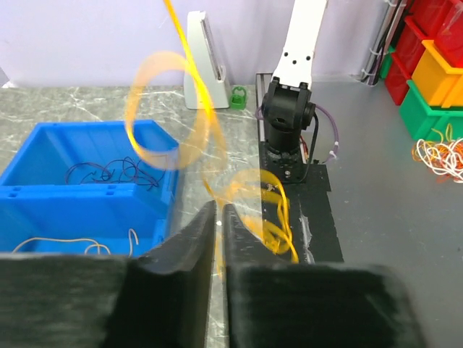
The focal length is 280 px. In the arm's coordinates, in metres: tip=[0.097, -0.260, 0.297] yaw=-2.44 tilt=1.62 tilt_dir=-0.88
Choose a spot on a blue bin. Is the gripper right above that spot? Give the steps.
Blue bin: at (95, 206)
Going straight down, the gripper lands at: (234, 339)
Offset right in the picture ≈ -0.192 m
Offset up in the picture ≈ 0.146 m
Picture right, in the arm's axes = (cos(yaw), sin(yaw)) = (cos(-2.44), sin(-2.44)) = (-0.764, -0.645)
Picture up, in the arm's axes = (-sin(yaw), cos(yaw)) = (0.645, -0.764)
Move = offset right × picture right + offset up × picture up = -0.192 × (-0.764, -0.645) + 0.146 × (0.645, -0.764) = (0.241, 0.012) m
New position = tip + move = (0.097, -0.260) + (0.241, 0.012) = (0.338, -0.248) m
Distance to move = √(0.241² + 0.012²) = 0.241 m
Lined up (within 0.02 m)? 0.241 ≥ 0.02, so no
